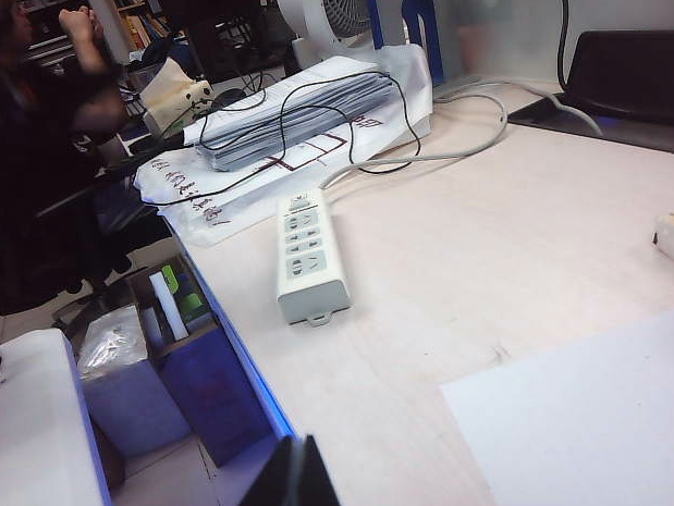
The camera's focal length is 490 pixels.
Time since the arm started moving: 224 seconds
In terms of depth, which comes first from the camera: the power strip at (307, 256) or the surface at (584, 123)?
the power strip at (307, 256)
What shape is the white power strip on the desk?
It is a long rectangular bar.
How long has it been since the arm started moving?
It has been 224 seconds since the arm started moving.
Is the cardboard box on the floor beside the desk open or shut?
Open at the top
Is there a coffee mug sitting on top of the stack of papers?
No, there is no mug on the stack of papers.
